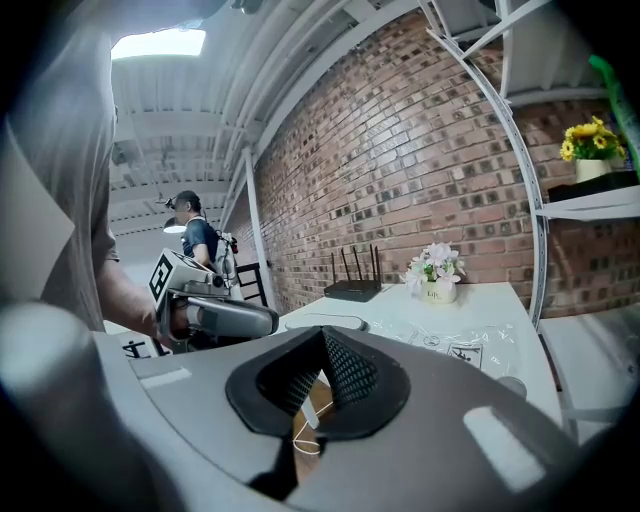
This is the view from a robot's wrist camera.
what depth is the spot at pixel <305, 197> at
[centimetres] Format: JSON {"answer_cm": 118.8}
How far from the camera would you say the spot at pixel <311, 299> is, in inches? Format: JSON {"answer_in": 53.7}
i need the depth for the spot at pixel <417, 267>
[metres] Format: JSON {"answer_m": 0.455}
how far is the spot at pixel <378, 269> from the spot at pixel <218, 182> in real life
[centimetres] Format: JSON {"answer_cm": 373.4}
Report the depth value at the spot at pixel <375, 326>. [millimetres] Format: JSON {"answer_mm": 414}
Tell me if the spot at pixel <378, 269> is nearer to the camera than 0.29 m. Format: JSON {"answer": false}
